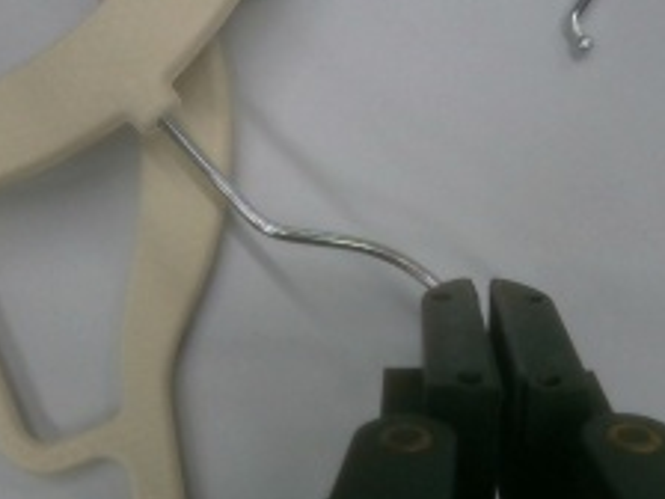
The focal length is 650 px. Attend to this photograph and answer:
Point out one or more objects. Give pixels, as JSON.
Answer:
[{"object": "hanger hook", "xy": [298, 236]}]

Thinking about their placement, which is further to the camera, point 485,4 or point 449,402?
point 485,4

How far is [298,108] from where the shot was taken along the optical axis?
0.135 meters

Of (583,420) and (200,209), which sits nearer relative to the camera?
(583,420)

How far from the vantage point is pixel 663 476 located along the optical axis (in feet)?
0.190

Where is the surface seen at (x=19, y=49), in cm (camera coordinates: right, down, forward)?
(-6.2, -4.0, 14.1)

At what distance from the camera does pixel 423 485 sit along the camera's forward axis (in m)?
0.060

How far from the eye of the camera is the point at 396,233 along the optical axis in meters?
0.132

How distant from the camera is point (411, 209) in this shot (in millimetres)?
132

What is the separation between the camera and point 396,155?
0.436 feet

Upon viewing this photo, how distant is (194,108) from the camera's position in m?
0.135

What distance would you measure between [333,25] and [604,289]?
77mm

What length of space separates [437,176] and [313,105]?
1.15 inches

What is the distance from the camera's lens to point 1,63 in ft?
0.465

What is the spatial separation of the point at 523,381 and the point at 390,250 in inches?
2.50

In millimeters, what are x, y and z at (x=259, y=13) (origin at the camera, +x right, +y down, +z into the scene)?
(-14, -48, 136)
